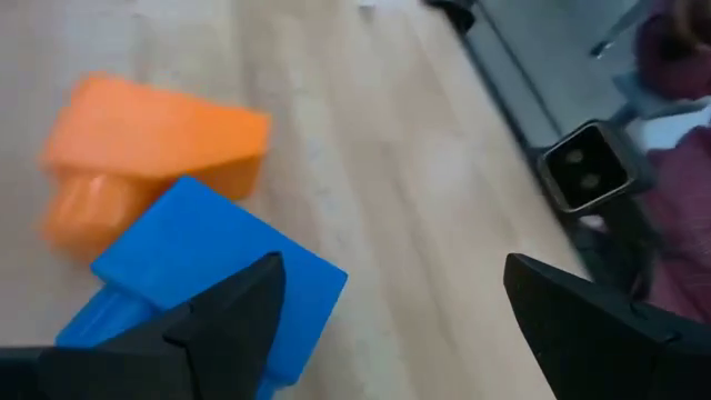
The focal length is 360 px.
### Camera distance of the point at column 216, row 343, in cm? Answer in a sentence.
Relative to the camera, the point at column 216, row 343 sits at a depth of 6.8 cm.

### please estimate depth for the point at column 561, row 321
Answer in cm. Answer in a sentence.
Along the camera's viewing axis, the point at column 561, row 321 is 8.0 cm out.

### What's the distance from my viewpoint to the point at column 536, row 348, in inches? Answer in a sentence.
From where the picture was taken, the point at column 536, row 348 is about 3.6 in away.

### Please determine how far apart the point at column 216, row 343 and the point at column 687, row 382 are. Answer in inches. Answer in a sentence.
The actual distance between the point at column 216, row 343 and the point at column 687, row 382 is close to 3.0 in.

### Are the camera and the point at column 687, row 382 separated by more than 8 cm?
no

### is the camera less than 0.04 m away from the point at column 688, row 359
no

